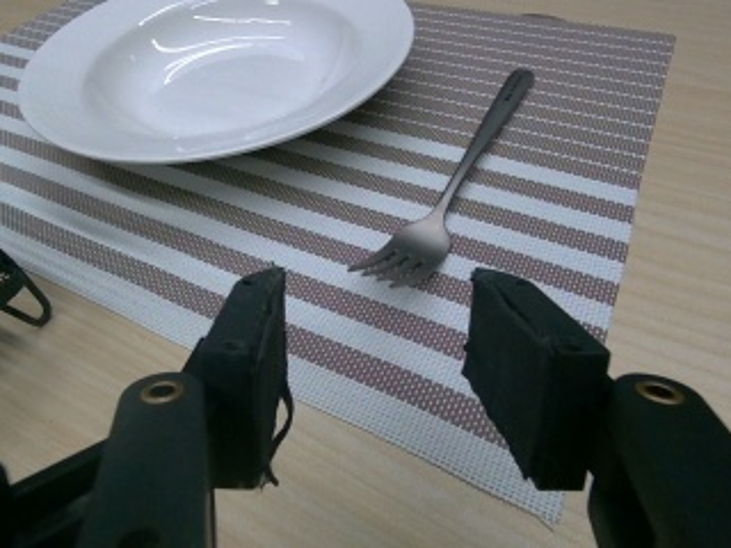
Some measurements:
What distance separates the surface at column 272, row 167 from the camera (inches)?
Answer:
9.7 inches.
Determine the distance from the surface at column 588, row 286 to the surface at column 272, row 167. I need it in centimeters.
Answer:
15.2 centimeters.
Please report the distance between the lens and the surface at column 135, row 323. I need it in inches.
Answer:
7.5 inches.
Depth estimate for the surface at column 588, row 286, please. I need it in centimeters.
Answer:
19.3 centimeters.
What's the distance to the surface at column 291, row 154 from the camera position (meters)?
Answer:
0.252 meters.
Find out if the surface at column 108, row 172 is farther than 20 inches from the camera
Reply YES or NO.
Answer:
NO.
